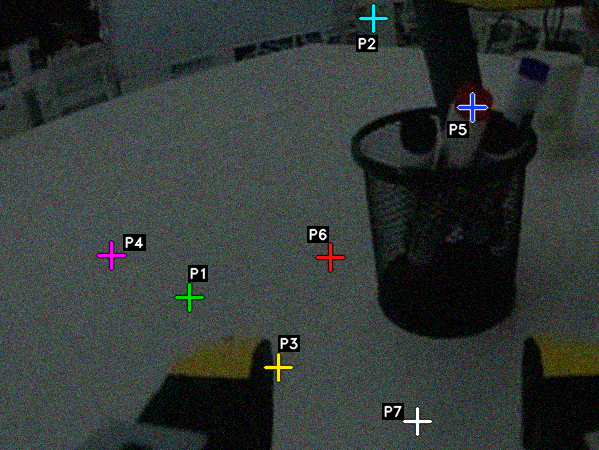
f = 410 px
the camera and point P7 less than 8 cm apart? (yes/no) No
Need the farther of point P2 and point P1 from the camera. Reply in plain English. Point P2, by depth.
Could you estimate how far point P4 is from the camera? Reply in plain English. It's 33.7 cm away.
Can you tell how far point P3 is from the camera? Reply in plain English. It's 21.0 cm away.
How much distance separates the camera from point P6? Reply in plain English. About 28.5 cm from the camera.
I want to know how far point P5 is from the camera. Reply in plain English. Somewhere near 12.8 cm.
